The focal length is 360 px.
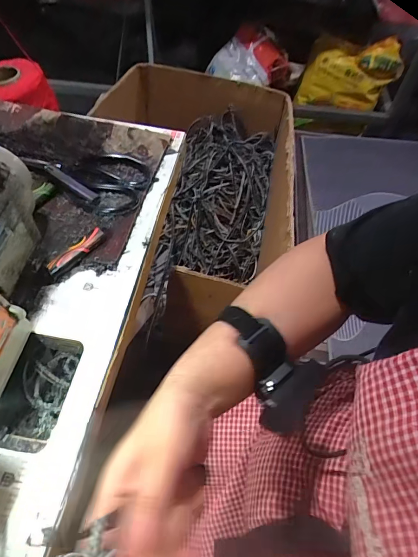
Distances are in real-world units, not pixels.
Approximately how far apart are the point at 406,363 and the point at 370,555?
4.79 inches

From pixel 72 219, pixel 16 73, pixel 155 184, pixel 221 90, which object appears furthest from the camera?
pixel 221 90

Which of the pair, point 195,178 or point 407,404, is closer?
point 407,404

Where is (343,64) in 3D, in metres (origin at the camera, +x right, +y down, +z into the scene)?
(0.534, -0.849, 1.443)

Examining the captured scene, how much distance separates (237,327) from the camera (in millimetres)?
303

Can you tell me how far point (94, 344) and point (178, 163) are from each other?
12.01 inches

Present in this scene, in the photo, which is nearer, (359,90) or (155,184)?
(155,184)

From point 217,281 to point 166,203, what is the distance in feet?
0.441

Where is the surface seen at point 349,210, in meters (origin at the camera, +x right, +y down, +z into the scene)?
(0.416, -0.201, 1.083)

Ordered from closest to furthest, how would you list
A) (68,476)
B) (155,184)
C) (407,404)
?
(407,404) → (68,476) → (155,184)

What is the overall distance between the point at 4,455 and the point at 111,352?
128 millimetres

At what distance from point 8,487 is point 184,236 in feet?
2.478

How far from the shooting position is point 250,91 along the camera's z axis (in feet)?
3.243

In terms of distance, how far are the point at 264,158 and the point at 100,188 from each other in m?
0.688

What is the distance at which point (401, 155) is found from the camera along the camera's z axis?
127.0cm

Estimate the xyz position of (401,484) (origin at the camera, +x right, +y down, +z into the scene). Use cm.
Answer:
(11.8, 12.6, 22.3)

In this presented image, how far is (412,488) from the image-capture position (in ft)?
0.710

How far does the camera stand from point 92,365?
37.8 cm

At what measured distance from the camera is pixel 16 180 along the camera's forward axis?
0.386 metres

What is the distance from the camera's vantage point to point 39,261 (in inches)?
16.95

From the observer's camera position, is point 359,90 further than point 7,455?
Yes

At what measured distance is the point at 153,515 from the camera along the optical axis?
200 millimetres

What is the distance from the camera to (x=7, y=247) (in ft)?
1.237
